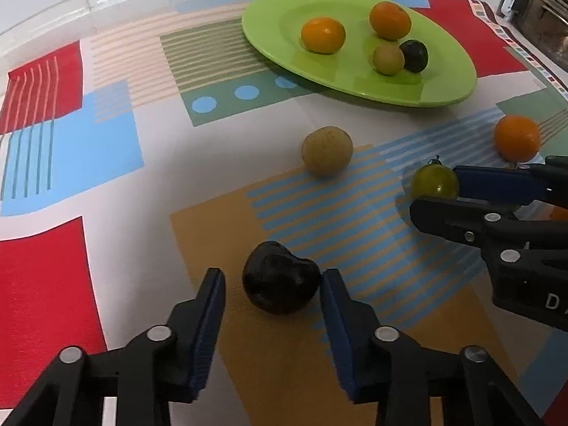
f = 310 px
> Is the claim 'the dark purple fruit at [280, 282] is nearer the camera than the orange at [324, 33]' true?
Yes
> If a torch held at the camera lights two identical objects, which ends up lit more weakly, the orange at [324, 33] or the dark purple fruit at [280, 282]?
The orange
